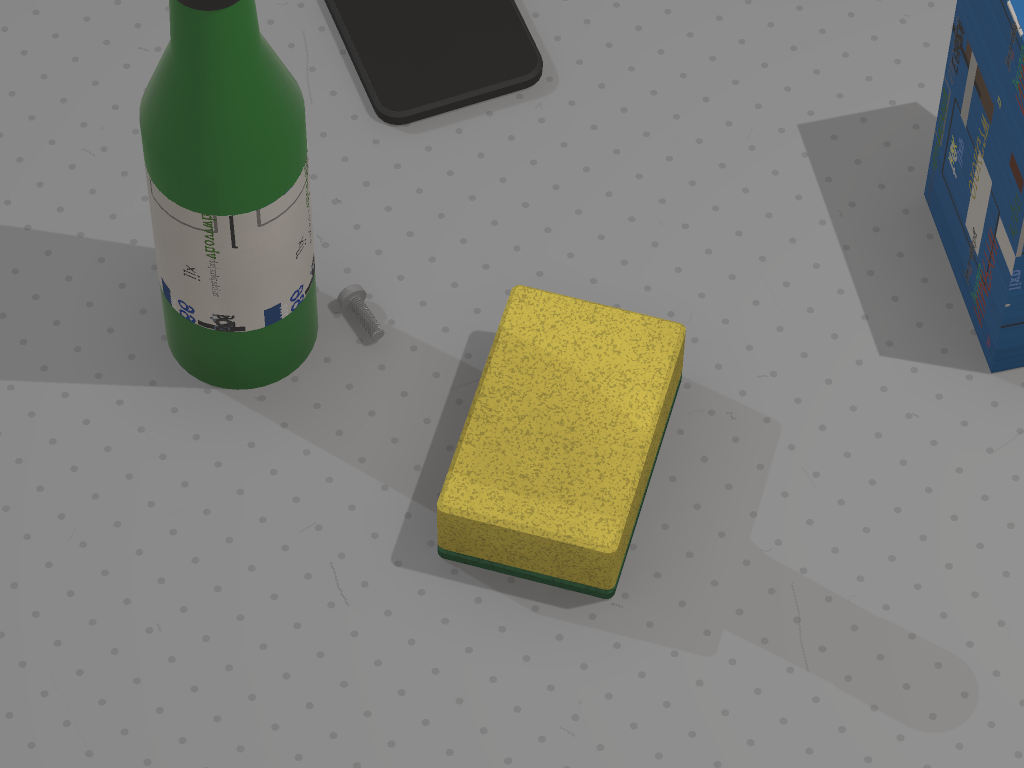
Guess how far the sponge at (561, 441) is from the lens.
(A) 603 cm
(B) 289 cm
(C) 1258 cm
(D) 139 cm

(D)

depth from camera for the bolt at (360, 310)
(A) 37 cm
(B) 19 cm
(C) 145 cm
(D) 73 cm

(C)

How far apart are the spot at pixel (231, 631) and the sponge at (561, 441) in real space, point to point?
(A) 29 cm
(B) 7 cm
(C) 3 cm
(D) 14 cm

(D)

